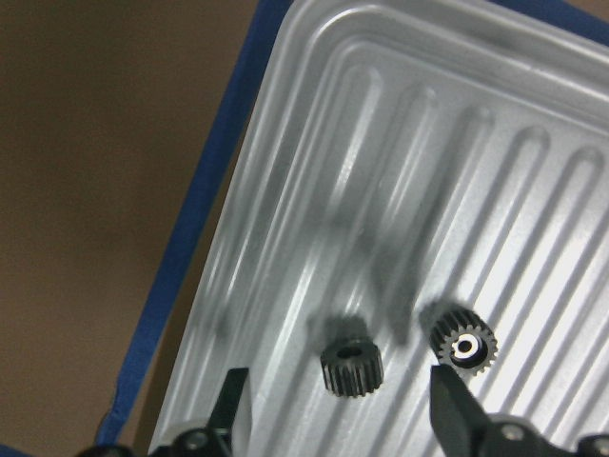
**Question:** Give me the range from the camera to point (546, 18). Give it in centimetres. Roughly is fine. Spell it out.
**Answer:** fourteen centimetres

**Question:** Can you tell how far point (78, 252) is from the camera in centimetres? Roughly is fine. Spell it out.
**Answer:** seventeen centimetres

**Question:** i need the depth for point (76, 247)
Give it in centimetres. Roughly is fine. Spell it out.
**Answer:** seventeen centimetres

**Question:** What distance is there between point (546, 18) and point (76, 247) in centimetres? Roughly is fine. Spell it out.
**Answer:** eighteen centimetres

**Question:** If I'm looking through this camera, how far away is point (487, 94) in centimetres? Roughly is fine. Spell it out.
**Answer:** fifteen centimetres

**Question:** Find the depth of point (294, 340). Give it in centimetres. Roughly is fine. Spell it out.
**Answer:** seventeen centimetres

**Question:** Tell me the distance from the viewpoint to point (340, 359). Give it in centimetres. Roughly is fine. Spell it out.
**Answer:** sixteen centimetres

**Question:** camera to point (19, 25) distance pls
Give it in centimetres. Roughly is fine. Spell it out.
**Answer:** fifteen centimetres

